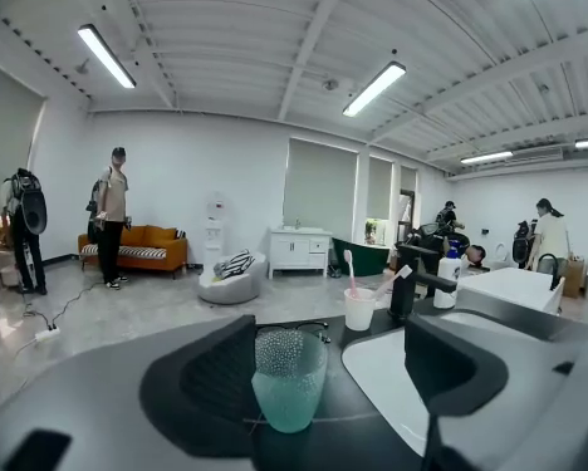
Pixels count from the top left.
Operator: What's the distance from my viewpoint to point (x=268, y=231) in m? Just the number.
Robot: 3.35
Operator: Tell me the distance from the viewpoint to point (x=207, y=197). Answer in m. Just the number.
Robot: 2.86
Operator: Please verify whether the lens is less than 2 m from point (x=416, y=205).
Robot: No
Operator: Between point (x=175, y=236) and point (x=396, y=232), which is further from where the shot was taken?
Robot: point (x=396, y=232)
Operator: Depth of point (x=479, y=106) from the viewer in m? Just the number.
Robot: 1.59
